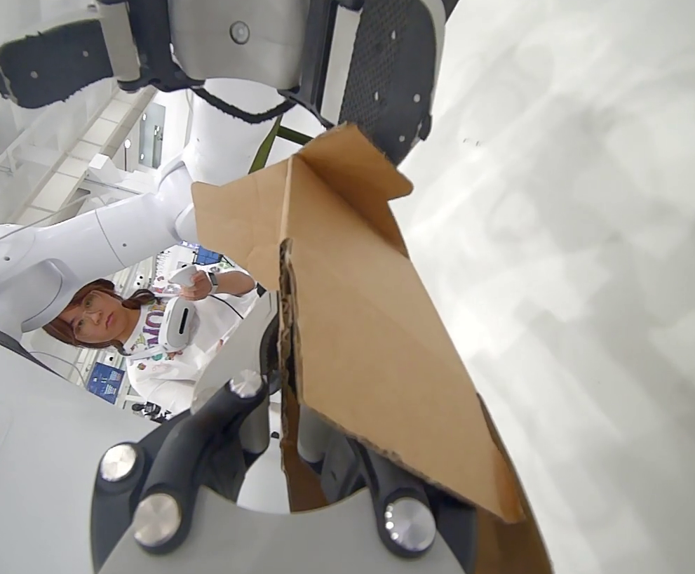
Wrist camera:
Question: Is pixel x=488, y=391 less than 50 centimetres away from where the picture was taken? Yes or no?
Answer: yes

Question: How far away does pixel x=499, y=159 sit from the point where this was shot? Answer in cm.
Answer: 31.8 centimetres

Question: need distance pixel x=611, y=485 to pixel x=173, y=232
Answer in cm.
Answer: 49.6 centimetres

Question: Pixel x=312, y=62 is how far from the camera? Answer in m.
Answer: 0.133 metres

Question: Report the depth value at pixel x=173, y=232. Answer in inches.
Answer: 17.1 inches

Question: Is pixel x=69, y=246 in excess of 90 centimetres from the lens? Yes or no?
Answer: no

